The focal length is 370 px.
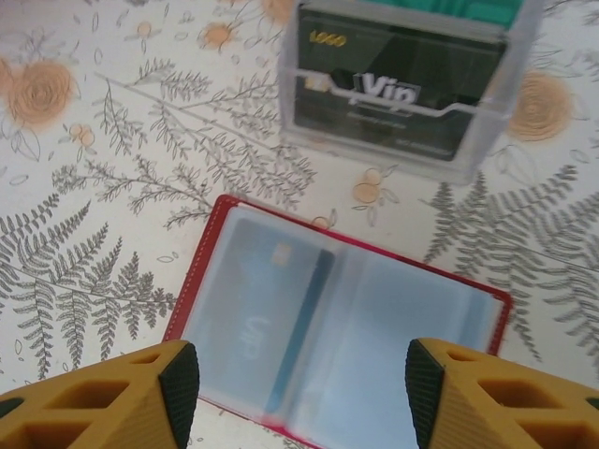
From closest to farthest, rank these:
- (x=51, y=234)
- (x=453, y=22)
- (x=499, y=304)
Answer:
1. (x=453, y=22)
2. (x=499, y=304)
3. (x=51, y=234)

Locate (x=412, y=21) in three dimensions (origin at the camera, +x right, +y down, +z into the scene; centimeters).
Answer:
(4.6, -8.4, 15.1)

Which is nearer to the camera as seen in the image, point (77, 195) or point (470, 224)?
point (470, 224)

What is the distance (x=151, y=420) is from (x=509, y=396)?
0.226 ft

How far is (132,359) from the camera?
0.259ft

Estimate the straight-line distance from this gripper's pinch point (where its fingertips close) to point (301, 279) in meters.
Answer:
0.10

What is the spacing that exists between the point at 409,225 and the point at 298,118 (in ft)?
0.27

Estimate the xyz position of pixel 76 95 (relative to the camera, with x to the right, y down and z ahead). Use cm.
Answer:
(-14.1, -8.1, 23.0)

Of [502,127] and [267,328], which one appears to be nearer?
[502,127]

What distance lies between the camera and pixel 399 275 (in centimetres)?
18.5

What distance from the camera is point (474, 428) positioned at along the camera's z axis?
61 mm

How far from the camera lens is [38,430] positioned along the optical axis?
0.191 ft

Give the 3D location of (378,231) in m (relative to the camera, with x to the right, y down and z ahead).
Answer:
(0.041, 0.004, 0.195)

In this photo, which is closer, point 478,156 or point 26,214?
point 478,156

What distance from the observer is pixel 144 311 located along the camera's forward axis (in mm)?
204

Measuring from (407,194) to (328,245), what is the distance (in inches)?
1.99

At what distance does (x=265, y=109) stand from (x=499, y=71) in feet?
0.39

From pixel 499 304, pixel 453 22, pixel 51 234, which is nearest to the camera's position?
pixel 453 22

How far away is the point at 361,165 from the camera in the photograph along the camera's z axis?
20.2 cm

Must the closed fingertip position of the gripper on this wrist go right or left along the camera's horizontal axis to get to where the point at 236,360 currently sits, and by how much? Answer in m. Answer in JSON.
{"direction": "left", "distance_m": 0.033}

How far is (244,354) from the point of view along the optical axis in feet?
0.61

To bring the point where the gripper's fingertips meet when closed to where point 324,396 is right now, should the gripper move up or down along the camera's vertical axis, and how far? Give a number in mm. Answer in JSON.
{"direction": "down", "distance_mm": 50}

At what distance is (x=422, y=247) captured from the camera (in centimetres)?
19.1

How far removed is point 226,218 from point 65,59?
0.16 metres

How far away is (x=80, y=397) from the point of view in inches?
2.75

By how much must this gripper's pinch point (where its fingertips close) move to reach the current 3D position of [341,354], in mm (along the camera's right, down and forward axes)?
(19, 30, 87)

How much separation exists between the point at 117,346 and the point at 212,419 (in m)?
0.07
